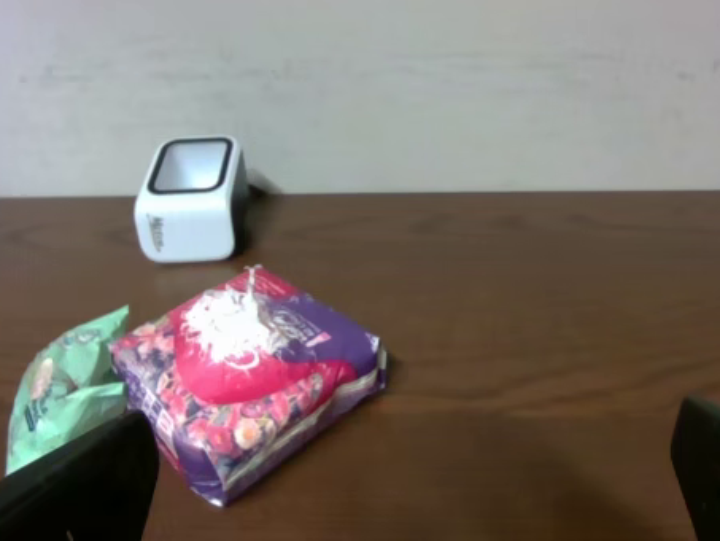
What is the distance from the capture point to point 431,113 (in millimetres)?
536

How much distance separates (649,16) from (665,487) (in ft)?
1.388

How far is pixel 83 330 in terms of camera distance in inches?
13.87

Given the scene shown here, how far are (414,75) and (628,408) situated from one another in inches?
14.58

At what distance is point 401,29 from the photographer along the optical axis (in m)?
0.495

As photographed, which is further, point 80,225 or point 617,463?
point 80,225

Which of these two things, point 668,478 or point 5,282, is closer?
point 668,478

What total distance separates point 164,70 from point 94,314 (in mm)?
266

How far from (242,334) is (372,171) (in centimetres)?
33.0

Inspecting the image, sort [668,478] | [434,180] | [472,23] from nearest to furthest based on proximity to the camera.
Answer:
[668,478]
[472,23]
[434,180]

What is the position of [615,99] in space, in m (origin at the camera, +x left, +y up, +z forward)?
(-0.262, 0.175, 0.504)

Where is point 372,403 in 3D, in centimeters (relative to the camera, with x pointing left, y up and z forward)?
(-0.9, -8.5, 33.2)

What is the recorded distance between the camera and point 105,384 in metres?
0.321

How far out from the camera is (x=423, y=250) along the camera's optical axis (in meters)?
0.490

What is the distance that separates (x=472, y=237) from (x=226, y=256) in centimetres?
23.6

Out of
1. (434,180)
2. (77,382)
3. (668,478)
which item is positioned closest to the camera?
(668,478)

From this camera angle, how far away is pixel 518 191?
58.3 cm

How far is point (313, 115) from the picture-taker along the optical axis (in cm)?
55.4

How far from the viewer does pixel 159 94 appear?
565 millimetres

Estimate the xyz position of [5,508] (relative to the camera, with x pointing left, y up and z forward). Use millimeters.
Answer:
(44, -29, 68)

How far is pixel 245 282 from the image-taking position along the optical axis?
34.6 centimetres

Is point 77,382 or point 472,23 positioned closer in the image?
point 77,382

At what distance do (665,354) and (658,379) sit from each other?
2.9 centimetres
